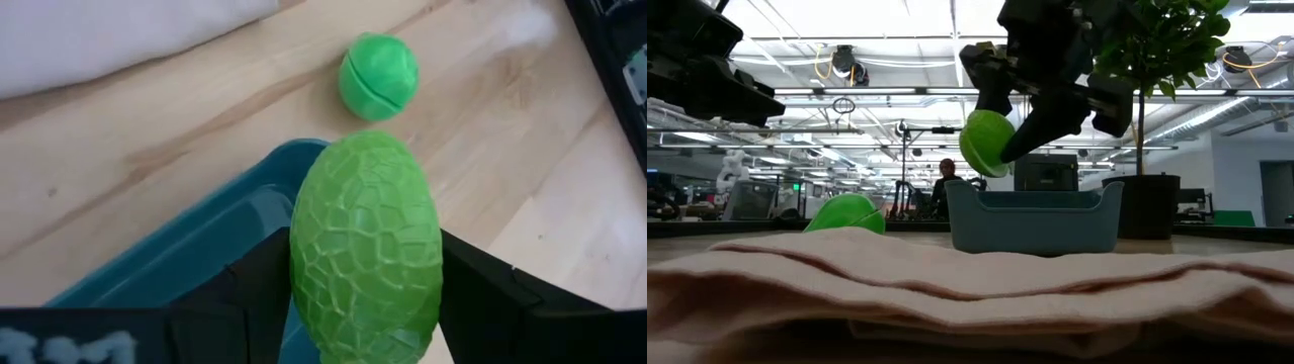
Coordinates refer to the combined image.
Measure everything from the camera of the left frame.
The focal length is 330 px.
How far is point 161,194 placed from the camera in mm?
165

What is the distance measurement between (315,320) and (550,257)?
1.034ft

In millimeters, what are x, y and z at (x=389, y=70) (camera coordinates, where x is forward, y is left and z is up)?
(185, -36, 65)

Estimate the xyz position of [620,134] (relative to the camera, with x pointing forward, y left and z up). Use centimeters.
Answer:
(39.7, -36.2, 6.1)

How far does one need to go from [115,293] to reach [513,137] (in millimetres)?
325

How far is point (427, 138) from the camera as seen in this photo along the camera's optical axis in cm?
25.1

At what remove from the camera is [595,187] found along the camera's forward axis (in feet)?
1.17

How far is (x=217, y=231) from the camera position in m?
0.17

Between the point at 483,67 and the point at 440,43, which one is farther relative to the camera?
the point at 483,67

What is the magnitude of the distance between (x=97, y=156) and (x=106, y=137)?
0.40 inches

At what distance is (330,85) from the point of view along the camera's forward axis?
0.22 m

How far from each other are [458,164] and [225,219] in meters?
0.19

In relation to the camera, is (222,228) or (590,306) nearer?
(590,306)

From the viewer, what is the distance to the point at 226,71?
187mm

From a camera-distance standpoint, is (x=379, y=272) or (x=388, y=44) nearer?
(x=379, y=272)

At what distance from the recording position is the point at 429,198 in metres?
0.08

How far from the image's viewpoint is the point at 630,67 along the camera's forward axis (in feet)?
1.21
